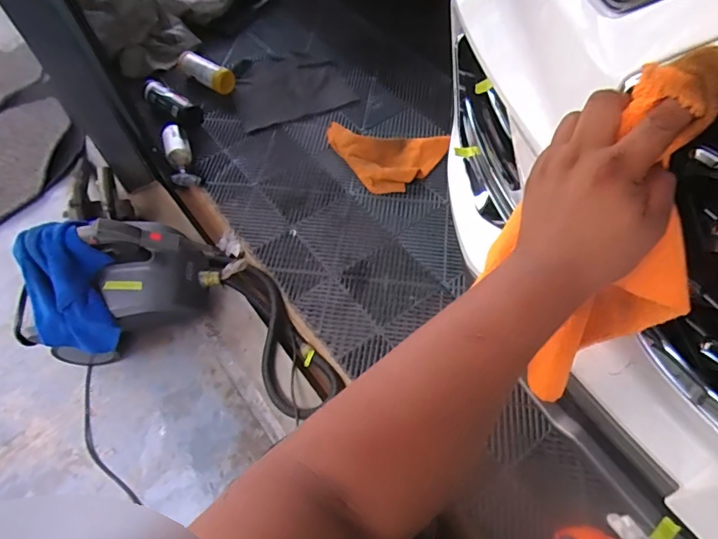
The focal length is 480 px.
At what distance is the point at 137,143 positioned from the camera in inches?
56.35

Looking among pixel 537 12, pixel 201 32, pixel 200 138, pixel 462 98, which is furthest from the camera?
pixel 201 32

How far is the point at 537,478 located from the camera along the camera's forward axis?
95.5cm

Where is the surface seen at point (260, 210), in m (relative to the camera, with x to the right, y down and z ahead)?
(-0.286, -0.171, 1.384)

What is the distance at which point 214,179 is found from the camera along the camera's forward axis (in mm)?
1446

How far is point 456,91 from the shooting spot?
2.687ft

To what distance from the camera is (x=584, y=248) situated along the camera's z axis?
0.323 metres

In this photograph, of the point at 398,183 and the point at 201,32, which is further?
the point at 201,32

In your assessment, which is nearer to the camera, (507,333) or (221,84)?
(507,333)

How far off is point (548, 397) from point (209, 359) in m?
0.864

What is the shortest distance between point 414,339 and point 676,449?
37.5 centimetres

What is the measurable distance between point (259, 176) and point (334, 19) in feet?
3.104

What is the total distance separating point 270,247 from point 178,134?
20.14 inches

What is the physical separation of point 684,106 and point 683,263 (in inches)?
4.95

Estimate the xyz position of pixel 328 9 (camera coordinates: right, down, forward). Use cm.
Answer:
(-12.8, -110.2, 202.7)

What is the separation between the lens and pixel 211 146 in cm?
157.3

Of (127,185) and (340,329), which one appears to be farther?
(127,185)

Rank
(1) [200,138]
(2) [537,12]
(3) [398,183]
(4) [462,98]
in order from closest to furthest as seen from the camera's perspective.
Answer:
(2) [537,12]
(4) [462,98]
(3) [398,183]
(1) [200,138]

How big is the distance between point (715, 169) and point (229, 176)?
4.314 feet

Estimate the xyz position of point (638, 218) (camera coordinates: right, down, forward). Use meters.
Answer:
(0.184, -0.033, 0.314)

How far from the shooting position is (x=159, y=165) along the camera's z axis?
4.733 feet

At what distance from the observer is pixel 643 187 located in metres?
0.320

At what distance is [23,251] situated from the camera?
97.8cm
